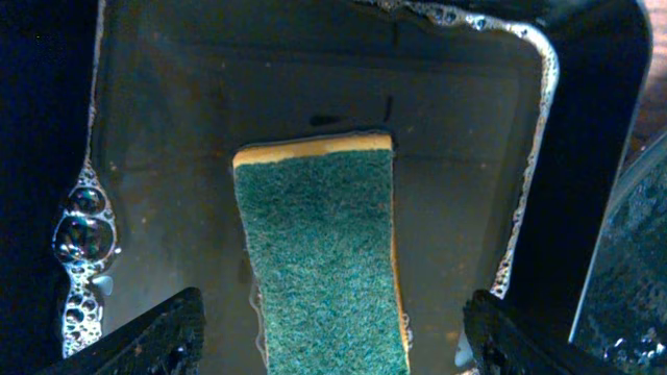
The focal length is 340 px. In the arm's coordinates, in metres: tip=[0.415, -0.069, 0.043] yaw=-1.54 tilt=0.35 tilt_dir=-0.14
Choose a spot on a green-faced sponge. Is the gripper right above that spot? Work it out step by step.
Green-faced sponge: at (318, 250)
Spot straight below the gripper: (329, 277)
Gap right in the picture ≈ -0.004 m
Gap up in the picture ≈ 0.010 m
Picture right, in the arm's axes = (cos(yaw), sin(yaw)) = (cos(-1.54), sin(-1.54)) = (0.031, -1.000)
Picture up, in the arm's axes = (-sin(yaw), cos(yaw)) = (1.000, 0.031)
Move = gap right * picture right + gap up * picture up = -0.004 * (0.031, -1.000) + 0.010 * (1.000, 0.031) = (0.010, 0.004) m
New position = tip + move = (0.415, -0.069) + (0.010, 0.004) = (0.425, -0.065) m
Distance to move = sqrt(0.010^2 + 0.004^2) = 0.011 m
Lined up (within 0.02 m)? 0.011 < 0.02, so yes
